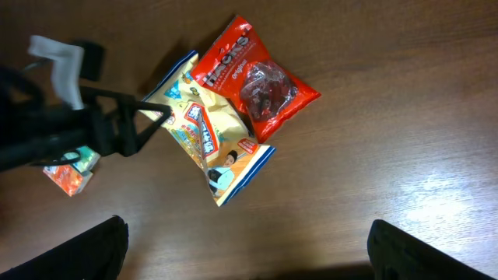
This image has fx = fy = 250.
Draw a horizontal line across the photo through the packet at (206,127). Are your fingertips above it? no
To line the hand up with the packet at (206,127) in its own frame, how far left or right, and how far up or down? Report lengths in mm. left: 63 mm, down: 72 mm
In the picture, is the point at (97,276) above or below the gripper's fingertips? below
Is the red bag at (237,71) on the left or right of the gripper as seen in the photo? left
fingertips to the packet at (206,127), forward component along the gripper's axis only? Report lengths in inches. around 11.1 in
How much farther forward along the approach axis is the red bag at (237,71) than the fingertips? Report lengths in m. around 0.294 m
